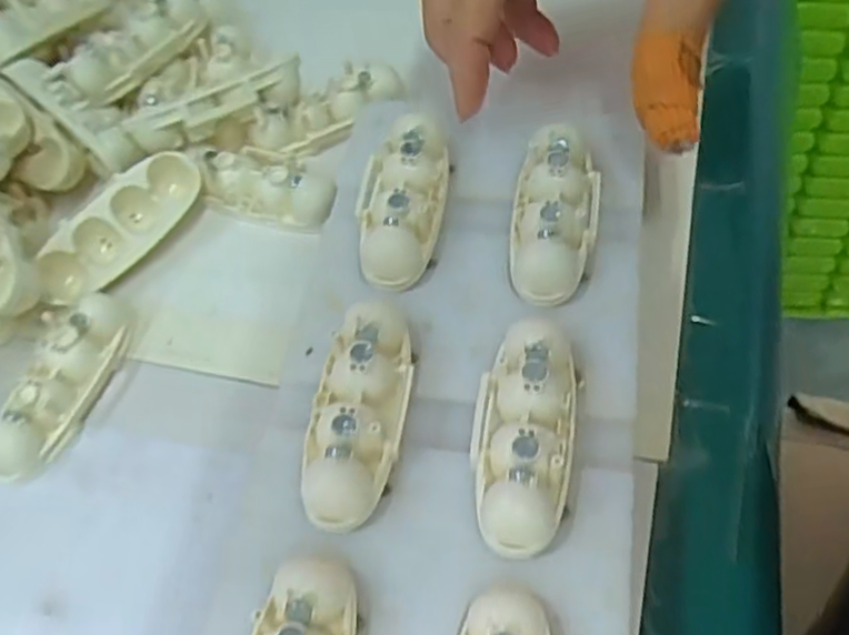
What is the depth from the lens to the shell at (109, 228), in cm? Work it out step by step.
Opposite edges: (43, 296), (192, 159)
Real size across the line of sight: about 6.7 cm
Size in the image = sqrt((192 - 43)^2 + (296 - 159)^2) = 202 px
Focal length: about 820 px
Depth = focal length * real size / size in the image = 820 * 6.7 / 202 = 27.2 cm
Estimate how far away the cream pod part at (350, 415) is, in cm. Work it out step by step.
Opposite edges: (382, 300), (330, 530)
Real size across the line of sight: about 6.3 cm
Size in the image = sqrt((382 - 330)^2 + (530 - 300)^2) = 236 px
Depth = focal length * real size / size in the image = 820 * 6.3 / 236 = 21.9 cm
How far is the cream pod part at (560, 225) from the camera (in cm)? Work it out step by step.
Opposite edges: (568, 125), (543, 305)
Real size across the line of sight: about 5.5 cm
Size in the image = sqrt((568 - 543)^2 + (305 - 125)^2) = 182 px
Depth = focal length * real size / size in the image = 820 * 5.5 / 182 = 24.8 cm
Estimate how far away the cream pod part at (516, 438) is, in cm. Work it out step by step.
Opposite edges: (536, 318), (509, 557)
Real size across the line of sight: about 6.2 cm
Size in the image = sqrt((536 - 509)^2 + (557 - 318)^2) = 241 px
Depth = focal length * real size / size in the image = 820 * 6.2 / 241 = 21.1 cm
